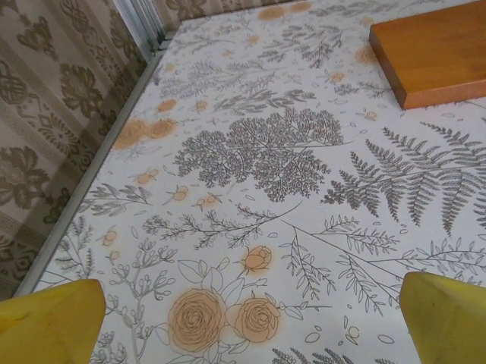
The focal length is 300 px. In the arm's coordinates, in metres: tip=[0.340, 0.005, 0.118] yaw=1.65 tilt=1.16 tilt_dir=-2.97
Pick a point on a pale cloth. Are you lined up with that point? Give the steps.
Pale cloth: pixel (257, 152)
Spot straight below the gripper: (288, 351)
Error right in the image ≈ -0.010 m
Error up in the image ≈ 0.159 m
Image right, in the arm's axes = (cos(yaw), sin(yaw)) = (cos(1.65), sin(1.65)) = (-0.079, 0.997)
Image up, in the arm's axes = (-sin(yaw), cos(yaw)) = (-0.997, -0.079)
Move = error right · image right + error up · image up = -0.010 · (-0.079, 0.997) + 0.159 · (-0.997, -0.079) = (-0.158, -0.023) m
Goal = tip + move = (0.340, 0.005) + (-0.158, -0.023) = (0.182, -0.018) m
Length of the move = √((-0.158)² + (-0.023)²) = 0.160 m
Lined up (within 0.02 m)? 0.160 ≥ 0.02, so no
